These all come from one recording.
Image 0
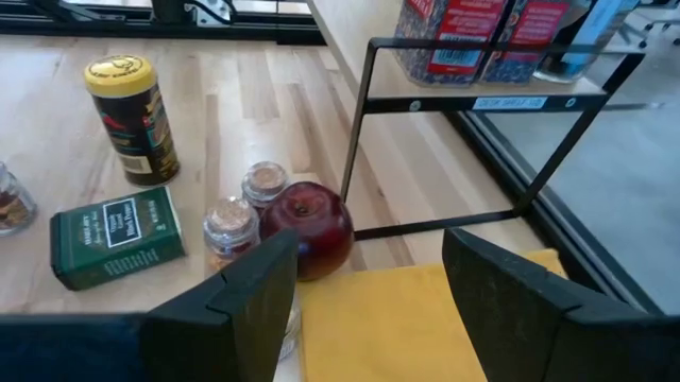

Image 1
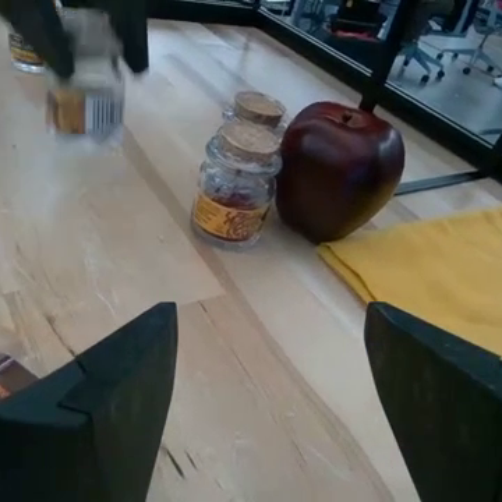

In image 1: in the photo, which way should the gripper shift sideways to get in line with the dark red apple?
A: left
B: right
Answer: B
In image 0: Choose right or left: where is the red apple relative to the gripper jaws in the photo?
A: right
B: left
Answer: B
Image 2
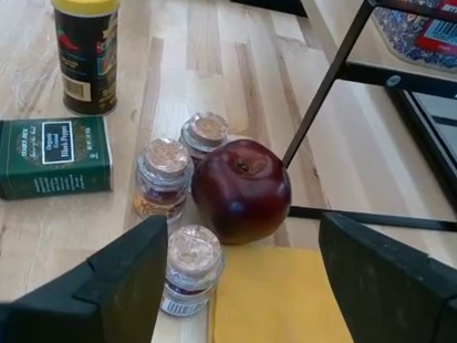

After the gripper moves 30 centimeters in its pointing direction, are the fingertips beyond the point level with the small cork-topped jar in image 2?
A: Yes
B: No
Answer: A
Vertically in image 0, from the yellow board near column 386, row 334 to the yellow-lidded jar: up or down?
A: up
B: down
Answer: A
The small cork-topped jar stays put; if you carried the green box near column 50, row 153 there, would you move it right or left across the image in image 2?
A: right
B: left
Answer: A
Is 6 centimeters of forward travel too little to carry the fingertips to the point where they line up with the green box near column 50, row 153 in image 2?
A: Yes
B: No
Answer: A
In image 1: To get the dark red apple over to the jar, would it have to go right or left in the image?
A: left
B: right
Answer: A
